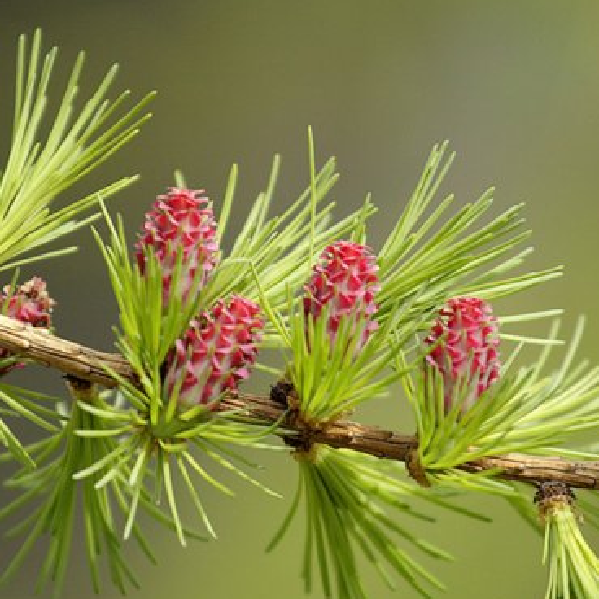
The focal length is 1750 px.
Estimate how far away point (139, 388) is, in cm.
18.8
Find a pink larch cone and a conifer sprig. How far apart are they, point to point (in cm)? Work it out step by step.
Pink larch cone: at (464, 350), depth ≈ 18.6 cm
Conifer sprig: at (33, 153), depth ≈ 19.9 cm
Gap in the image plane ≈ 5.3 cm
Depth gap = 19.9 - 18.6 = 1.3 cm
Distance = √(gap in the image plane² + depth gap²) = √(5.3² + 1.3²) = 5.5 cm
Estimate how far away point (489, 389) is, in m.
0.187
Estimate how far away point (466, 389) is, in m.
0.187
